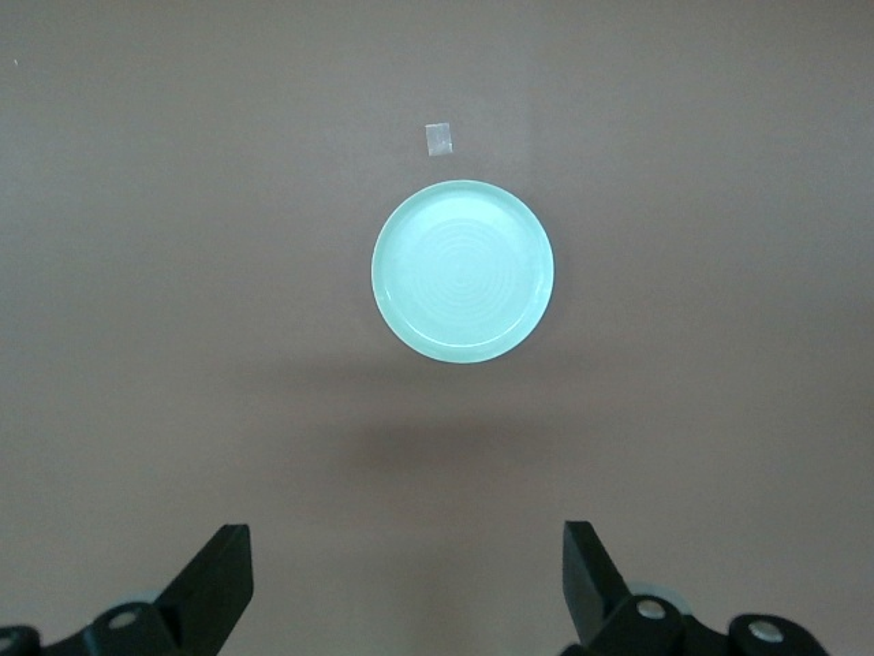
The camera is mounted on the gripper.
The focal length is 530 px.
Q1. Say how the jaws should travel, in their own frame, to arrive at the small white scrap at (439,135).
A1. 0.7cm right, 22.7cm up, 38.4cm forward

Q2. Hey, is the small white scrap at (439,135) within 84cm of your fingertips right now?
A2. yes

